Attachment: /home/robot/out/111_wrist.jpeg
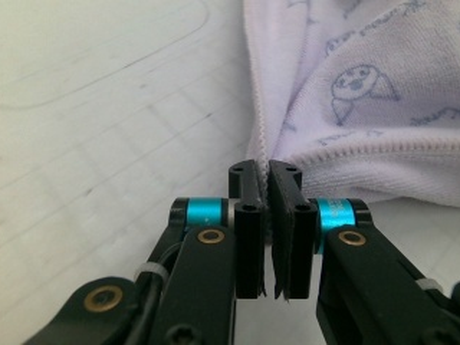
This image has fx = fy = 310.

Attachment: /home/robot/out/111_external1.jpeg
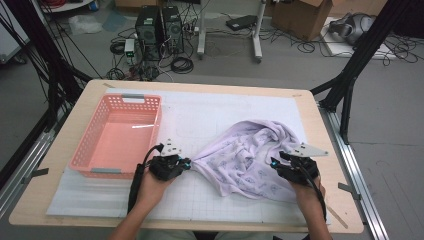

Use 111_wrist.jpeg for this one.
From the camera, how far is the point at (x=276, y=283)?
Roughly 0.088 m.
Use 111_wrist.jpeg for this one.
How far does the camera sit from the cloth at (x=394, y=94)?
Maybe 0.141 m.
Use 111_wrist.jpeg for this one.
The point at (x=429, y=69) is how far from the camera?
Around 0.135 m.
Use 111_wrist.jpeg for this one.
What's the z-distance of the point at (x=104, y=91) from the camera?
The point at (x=104, y=91) sits about 0.163 m away.
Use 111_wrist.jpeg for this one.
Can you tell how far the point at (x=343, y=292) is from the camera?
I'd estimate 0.064 m.
